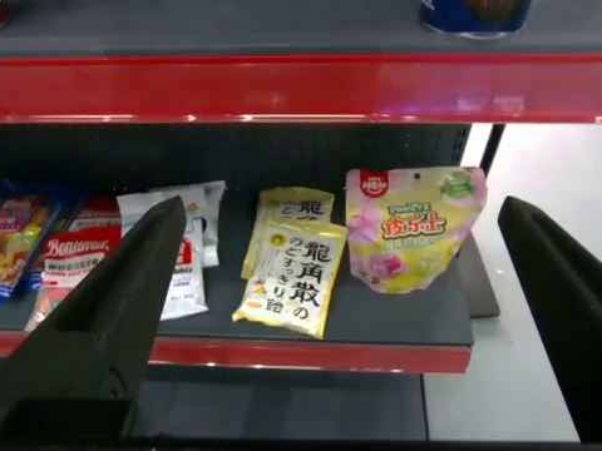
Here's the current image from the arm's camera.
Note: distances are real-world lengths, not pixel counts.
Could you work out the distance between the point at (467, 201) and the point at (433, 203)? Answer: 4.1 centimeters.
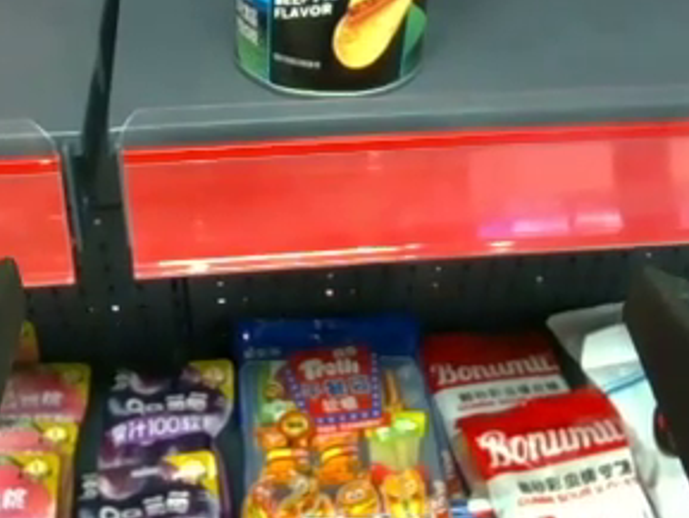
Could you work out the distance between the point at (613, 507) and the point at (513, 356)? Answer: 16.4 centimeters.
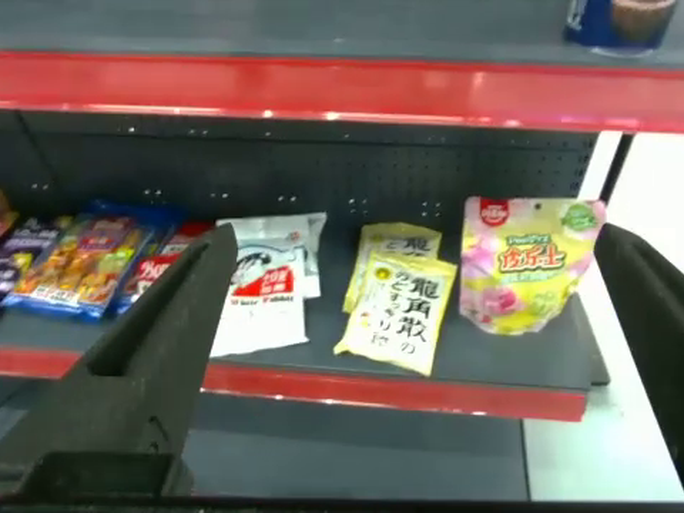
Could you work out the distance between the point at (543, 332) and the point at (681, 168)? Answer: 148.5 centimeters.
